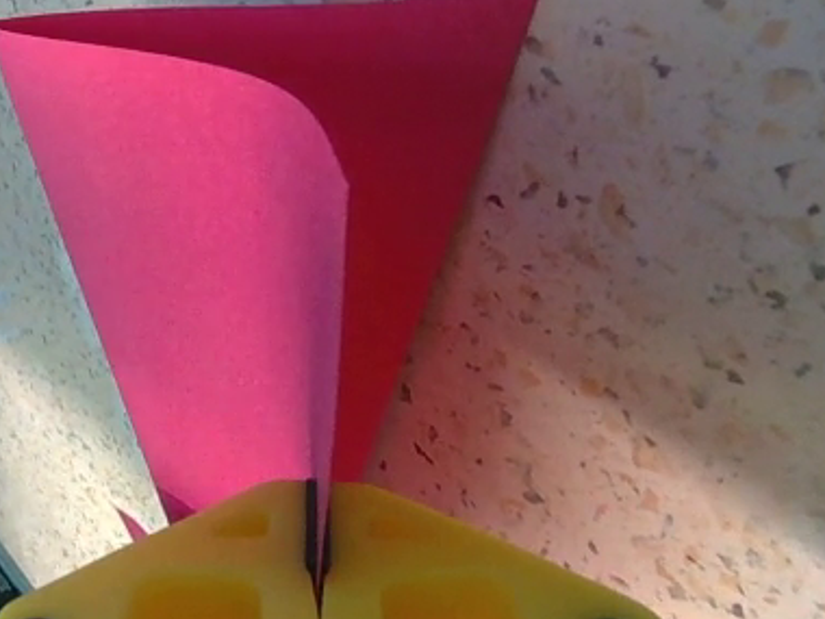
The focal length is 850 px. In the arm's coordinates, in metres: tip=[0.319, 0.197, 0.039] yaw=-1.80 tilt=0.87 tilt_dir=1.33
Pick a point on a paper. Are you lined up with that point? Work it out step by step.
Paper: pixel (255, 170)
Spot straight below the gripper: (515, 401)
Error right in the image: about -0.034 m
Error up in the image: about 0.026 m
Image right, in the arm's axes = (cos(yaw), sin(yaw)) = (cos(-1.80), sin(-1.80)) = (-0.227, -0.974)
Image up, in the arm's axes = (-sin(yaw), cos(yaw)) = (0.974, -0.227)
Move = error right * image right + error up * image up = -0.034 * (-0.227, -0.974) + 0.026 * (0.974, -0.227) = (0.033, 0.027) m
Target = tip + move = (0.319, 0.197) + (0.033, 0.027) = (0.352, 0.224) m
Length of the move = sqrt(0.033^2 + 0.027^2) = 0.043 m
Lined up (within 0.02 m)? 0.043 >= 0.02, so no
